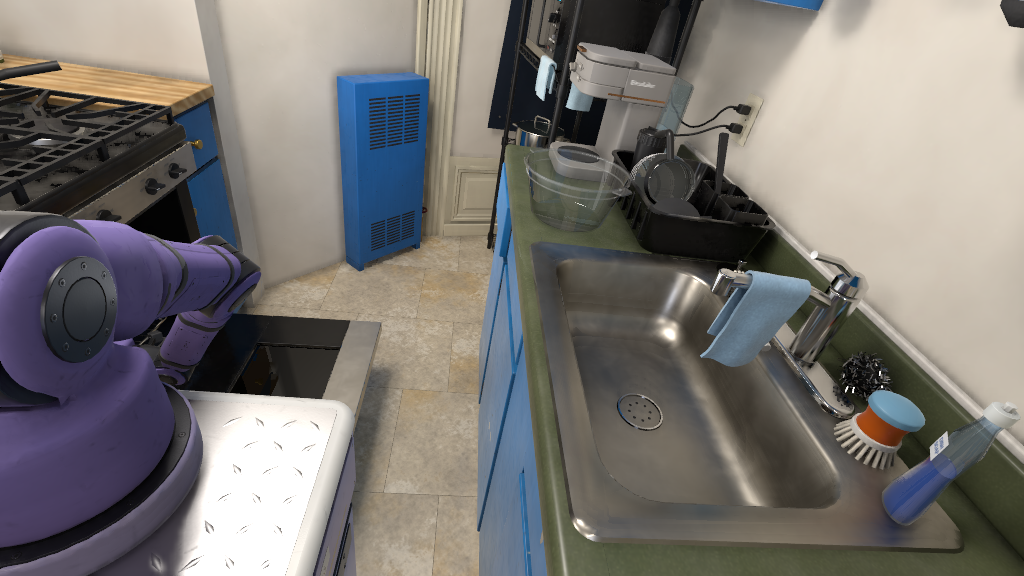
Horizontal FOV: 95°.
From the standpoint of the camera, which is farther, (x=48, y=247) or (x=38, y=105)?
(x=38, y=105)

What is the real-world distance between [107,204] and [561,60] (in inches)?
53.17

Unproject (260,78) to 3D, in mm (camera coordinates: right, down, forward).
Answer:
(-914, -762, 1700)

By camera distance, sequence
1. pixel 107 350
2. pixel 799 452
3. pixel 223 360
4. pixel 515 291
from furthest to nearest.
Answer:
1. pixel 223 360
2. pixel 515 291
3. pixel 799 452
4. pixel 107 350

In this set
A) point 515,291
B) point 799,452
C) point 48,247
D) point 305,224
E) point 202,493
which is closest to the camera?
point 48,247

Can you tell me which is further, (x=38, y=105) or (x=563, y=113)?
(x=563, y=113)

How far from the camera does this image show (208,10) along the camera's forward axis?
4.746 ft

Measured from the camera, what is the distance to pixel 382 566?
127.2 cm

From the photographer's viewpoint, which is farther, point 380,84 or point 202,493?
point 380,84

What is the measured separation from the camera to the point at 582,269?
0.984 metres

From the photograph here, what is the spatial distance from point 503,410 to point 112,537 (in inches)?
29.48

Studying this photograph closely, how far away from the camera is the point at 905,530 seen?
55.8cm

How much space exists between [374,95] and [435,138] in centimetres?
52.0

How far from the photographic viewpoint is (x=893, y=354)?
2.405ft

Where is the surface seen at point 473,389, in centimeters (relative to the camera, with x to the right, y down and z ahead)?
(-15.2, 40.0, 184.1)

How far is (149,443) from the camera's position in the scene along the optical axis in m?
0.383

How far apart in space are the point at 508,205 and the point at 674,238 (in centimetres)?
46.0

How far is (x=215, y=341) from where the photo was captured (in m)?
1.484

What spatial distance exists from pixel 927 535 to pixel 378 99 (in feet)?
6.791

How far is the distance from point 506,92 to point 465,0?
0.444 meters

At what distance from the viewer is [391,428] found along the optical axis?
1.634 m

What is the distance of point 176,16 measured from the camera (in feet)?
4.563

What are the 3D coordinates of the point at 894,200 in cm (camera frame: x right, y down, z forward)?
(64.2, -14.7, 78.4)
